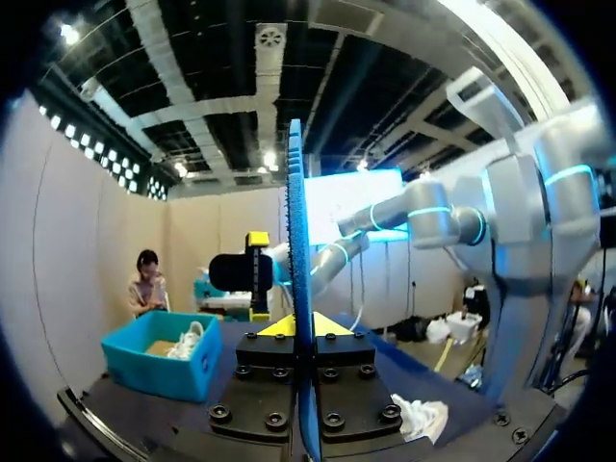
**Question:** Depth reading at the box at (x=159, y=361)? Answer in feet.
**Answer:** Estimated at 1.0 feet.

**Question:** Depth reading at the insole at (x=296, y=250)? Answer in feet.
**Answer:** Estimated at 0.3 feet.

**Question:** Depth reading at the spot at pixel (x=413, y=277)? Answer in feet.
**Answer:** Estimated at 7.5 feet.

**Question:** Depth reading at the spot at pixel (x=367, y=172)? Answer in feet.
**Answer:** Estimated at 5.5 feet.

